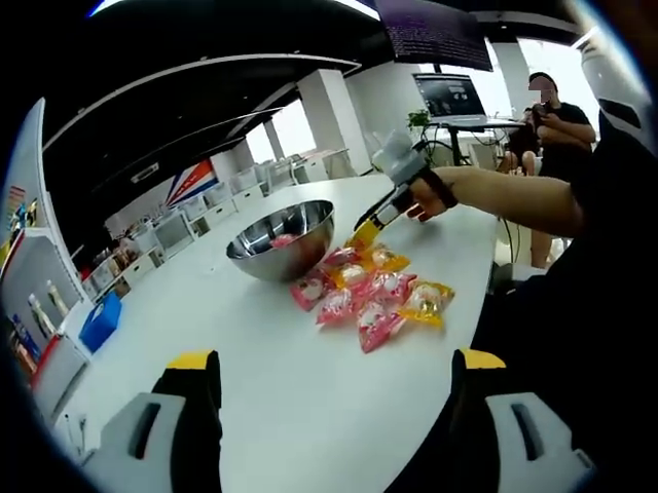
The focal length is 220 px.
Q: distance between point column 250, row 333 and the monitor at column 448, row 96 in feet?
3.5ft
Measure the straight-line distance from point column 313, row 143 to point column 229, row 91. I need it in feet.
8.3ft
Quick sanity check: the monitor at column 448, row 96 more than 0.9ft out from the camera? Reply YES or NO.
YES
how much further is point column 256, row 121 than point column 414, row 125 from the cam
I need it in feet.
9.5ft
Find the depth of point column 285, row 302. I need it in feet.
1.0ft
